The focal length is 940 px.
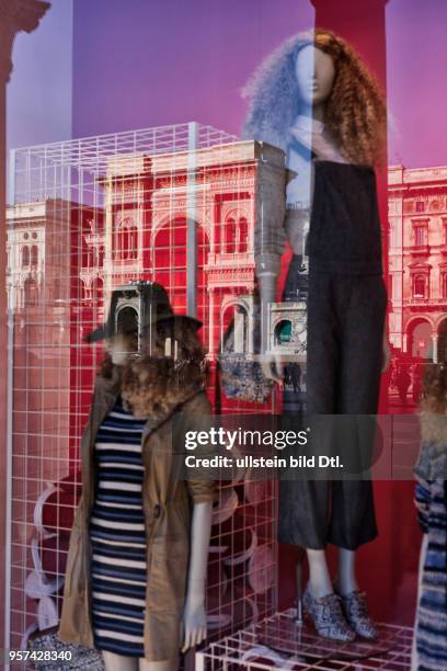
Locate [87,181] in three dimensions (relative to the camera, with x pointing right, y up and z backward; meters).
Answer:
(-0.44, 0.50, -3.04)

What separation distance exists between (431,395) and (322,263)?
0.48 m

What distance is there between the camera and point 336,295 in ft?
8.49

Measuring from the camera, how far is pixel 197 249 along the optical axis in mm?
2750

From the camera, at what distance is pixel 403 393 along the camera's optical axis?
8.11 feet

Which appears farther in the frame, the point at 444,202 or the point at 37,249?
the point at 37,249

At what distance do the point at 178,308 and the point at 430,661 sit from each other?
119 centimetres

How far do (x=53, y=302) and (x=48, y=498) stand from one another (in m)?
0.66

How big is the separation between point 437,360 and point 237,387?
593 mm

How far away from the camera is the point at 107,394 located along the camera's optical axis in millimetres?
2949

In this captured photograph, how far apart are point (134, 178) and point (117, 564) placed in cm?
119

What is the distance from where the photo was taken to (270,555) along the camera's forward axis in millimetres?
2791

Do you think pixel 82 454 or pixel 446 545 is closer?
pixel 446 545

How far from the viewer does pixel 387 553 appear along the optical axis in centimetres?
256

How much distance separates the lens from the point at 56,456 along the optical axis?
314cm

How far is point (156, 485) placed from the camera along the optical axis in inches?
110

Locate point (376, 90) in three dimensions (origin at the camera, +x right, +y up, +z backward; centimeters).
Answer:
(42, 67, -255)

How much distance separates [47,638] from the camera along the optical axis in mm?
3113

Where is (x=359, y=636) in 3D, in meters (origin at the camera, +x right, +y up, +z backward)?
(0.38, -0.83, -2.60)

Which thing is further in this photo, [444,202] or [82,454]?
[82,454]

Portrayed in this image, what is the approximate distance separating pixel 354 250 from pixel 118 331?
805 mm
